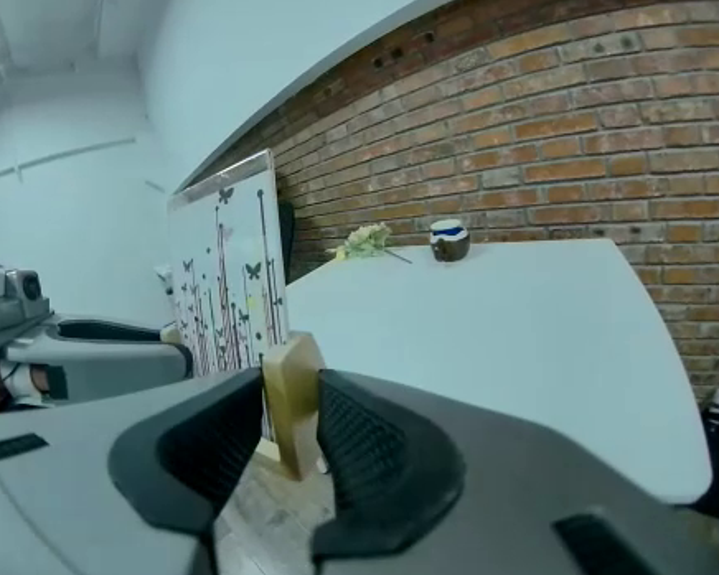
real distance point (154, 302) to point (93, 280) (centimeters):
65.4
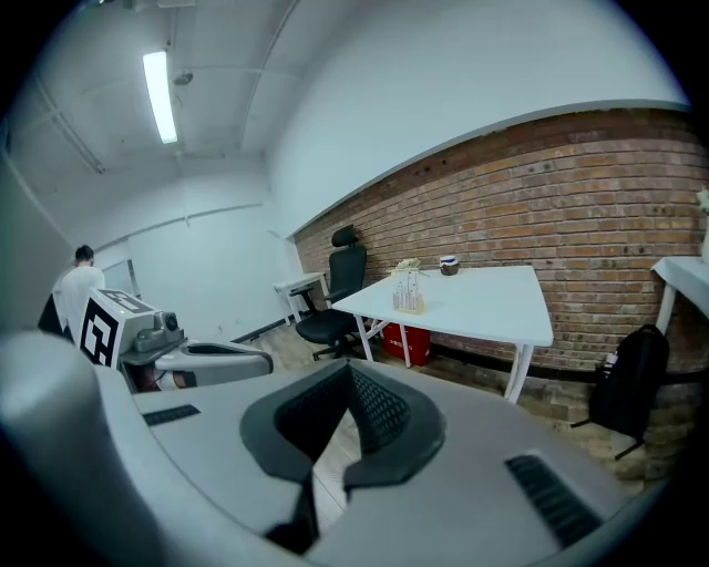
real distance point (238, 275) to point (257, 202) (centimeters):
128.0
